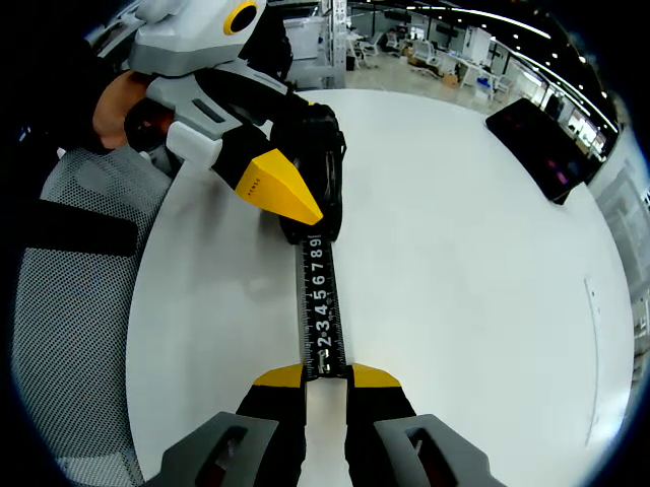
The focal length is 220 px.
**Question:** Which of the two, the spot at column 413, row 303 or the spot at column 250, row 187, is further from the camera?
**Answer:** The spot at column 413, row 303

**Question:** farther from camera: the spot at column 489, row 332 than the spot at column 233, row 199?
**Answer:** Nope

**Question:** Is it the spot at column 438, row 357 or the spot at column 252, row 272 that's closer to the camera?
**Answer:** The spot at column 438, row 357

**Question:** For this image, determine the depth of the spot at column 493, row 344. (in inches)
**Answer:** Roughly 4.9 inches

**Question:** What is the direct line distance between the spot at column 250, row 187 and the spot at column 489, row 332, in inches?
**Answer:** Roughly 7.7 inches

